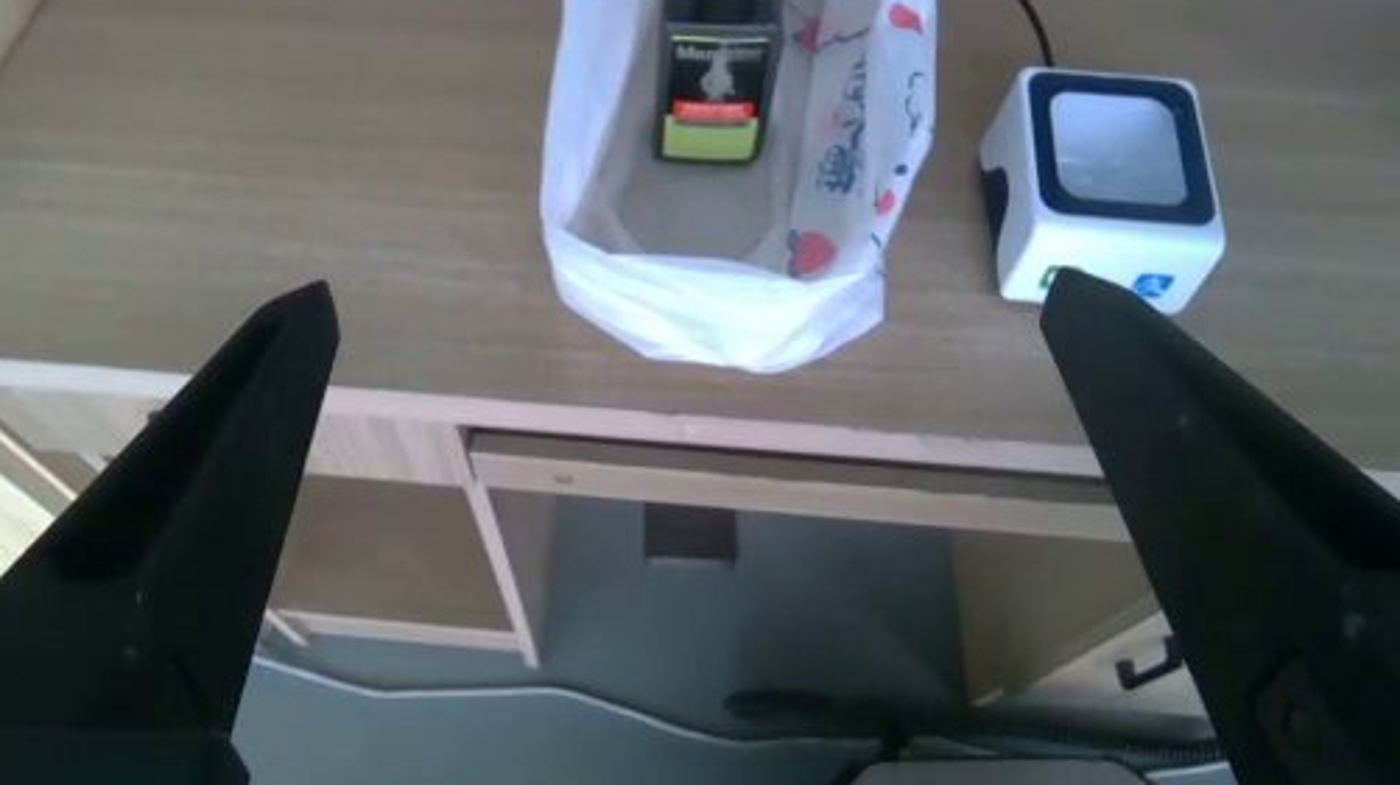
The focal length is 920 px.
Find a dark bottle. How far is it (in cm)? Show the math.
Position in the image: (722, 9)
Edges: (663, 42), (777, 48)
Apparent size = √((777 - 663)² + (48 - 42)²) = 114 px
Physical size ≈ 5.7 cm
Distance from the camera = focal length · physical size / apparent size = 920 · 5.7 / 114 = 46.0 cm
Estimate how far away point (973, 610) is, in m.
1.025
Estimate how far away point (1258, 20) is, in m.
0.604
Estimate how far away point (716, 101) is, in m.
0.480
